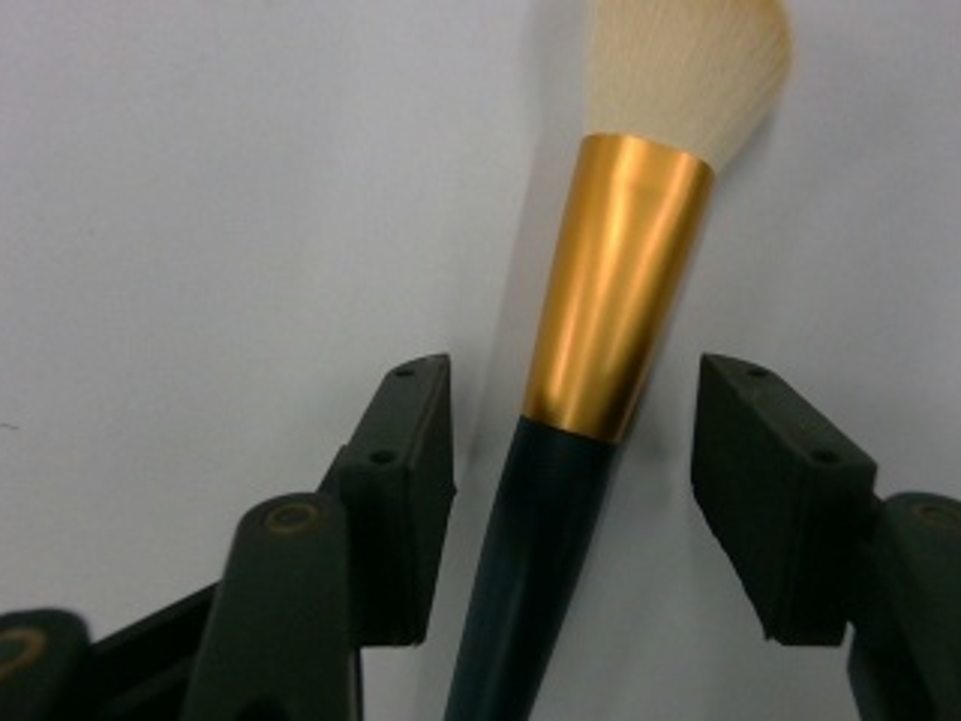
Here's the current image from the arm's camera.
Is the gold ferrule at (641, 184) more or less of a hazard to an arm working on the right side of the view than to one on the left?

more

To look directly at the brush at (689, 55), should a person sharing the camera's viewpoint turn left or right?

right

